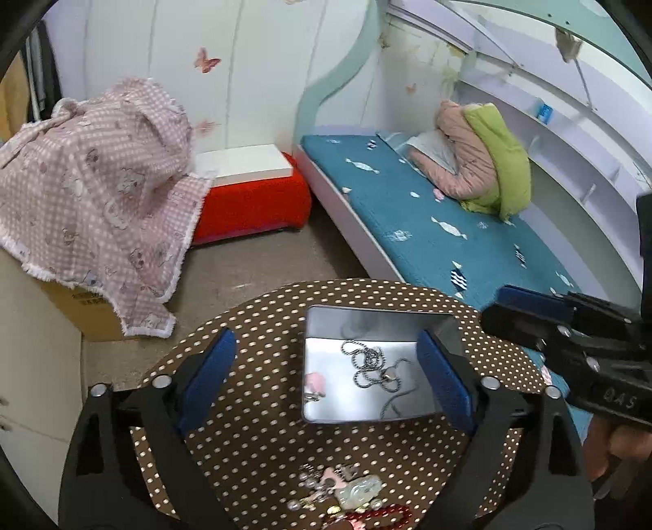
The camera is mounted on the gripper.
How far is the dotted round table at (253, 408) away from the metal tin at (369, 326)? 0.133 m.
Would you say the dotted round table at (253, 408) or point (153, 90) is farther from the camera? Point (153, 90).
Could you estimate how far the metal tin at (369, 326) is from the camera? 0.227 m.
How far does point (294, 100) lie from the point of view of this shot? 1.111 m.
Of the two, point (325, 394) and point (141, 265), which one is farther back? Point (141, 265).
